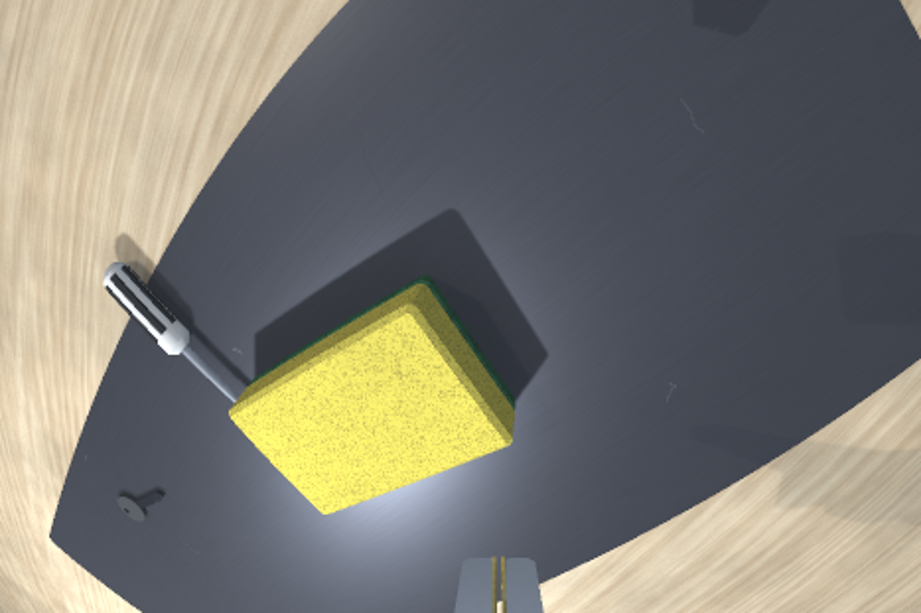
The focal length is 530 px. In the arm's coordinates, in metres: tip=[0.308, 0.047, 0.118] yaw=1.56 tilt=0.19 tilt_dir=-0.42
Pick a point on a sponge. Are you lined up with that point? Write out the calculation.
Sponge: at (379, 403)
Spot straight below the gripper: (521, 332)
Offset right in the picture ~ -0.044 m
Offset up in the picture ~ -0.014 m
Picture right, in the arm's axes = (cos(yaw), sin(yaw)) = (cos(1.56), sin(1.56)) = (0.011, 1.000)
Picture up, in the arm's axes = (-sin(yaw), cos(yaw)) = (-1.000, 0.011)
Move = offset right * picture right + offset up * picture up = -0.044 * (0.011, 1.000) + (-0.014) * (-1.000, 0.011) = (0.014, -0.044) m
Target = tip + move = (0.308, 0.047) + (0.014, -0.044) = (0.322, 0.003) m
Distance to move = sqrt(0.014**2 + (-0.044)**2) = 0.046 m
Lined up (within 0.02 m)? 0.046 >= 0.02, so no
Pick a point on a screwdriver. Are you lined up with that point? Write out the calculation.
Screwdriver: at (156, 320)
Spot straight below the gripper: (521, 332)
Offset right in the picture ~ -0.141 m
Offset up in the picture ~ 0.005 m
Picture right, in the arm's axes = (cos(yaw), sin(yaw)) = (cos(1.56), sin(1.56)) = (0.011, 1.000)
Picture up, in the arm's axes = (-sin(yaw), cos(yaw)) = (-1.000, 0.011)
Move = offset right * picture right + offset up * picture up = -0.141 * (0.011, 1.000) + 0.005 * (-1.000, 0.011) = (-0.007, -0.141) m
Target = tip + move = (0.308, 0.047) + (-0.007, -0.141) = (0.301, -0.094) m
Distance to move = sqrt((-0.007)**2 + (-0.141)**2) = 0.141 m
Lined up (within 0.02 m)? 0.141 >= 0.02, so no
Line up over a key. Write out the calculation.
Key: at (139, 505)
Spot straight below the gripper: (521, 332)
Offset right in the picture ~ -0.223 m
Offset up in the picture ~ -0.124 m
Picture right, in the arm's axes = (cos(yaw), sin(yaw)) = (cos(1.56), sin(1.56)) = (0.011, 1.000)
Picture up, in the arm's axes = (-sin(yaw), cos(yaw)) = (-1.000, 0.011)
Move = offset right * picture right + offset up * picture up = -0.223 * (0.011, 1.000) + (-0.124) * (-1.000, 0.011) = (0.122, -0.224) m
Target = tip + move = (0.308, 0.047) + (0.122, -0.224) = (0.430, -0.177) m
Distance to move = sqrt(0.122**2 + (-0.224)**2) = 0.255 m
Lined up to begin with (within 0.02 m)? 0.255 >= 0.02, so no
